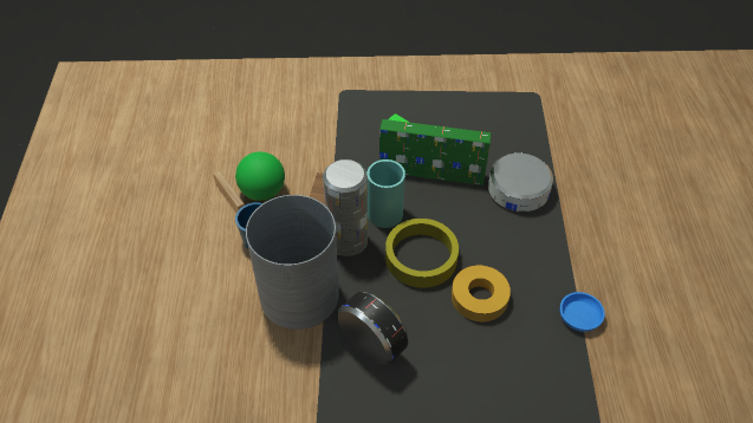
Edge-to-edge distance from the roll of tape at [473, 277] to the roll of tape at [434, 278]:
1.1 centimeters
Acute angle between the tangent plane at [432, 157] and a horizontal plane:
90 degrees
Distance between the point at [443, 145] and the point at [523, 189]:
12.1 centimeters
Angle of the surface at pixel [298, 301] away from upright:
0 degrees
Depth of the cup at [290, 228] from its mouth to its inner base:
13.1 centimeters
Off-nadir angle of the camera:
40 degrees
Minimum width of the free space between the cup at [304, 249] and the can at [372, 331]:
2.5 centimeters
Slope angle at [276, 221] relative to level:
90 degrees
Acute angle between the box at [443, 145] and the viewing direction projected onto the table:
80 degrees
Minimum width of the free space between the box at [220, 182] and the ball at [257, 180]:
0.7 centimeters
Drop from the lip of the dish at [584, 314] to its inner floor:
1.1 centimeters
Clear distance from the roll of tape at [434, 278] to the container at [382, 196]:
1.6 centimeters
